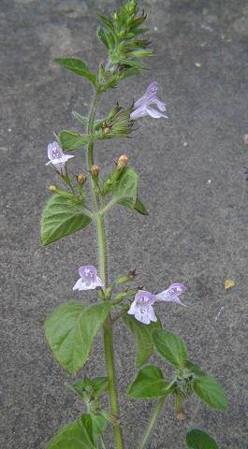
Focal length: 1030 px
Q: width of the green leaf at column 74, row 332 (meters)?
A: 0.02 m
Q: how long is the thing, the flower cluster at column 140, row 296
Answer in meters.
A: 0.05 m
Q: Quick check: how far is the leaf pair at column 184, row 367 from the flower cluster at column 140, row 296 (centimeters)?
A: 3 cm
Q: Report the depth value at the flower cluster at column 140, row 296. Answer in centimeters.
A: 43 cm
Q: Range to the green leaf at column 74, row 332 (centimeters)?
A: 42 cm
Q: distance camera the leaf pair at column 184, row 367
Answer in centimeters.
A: 43 cm
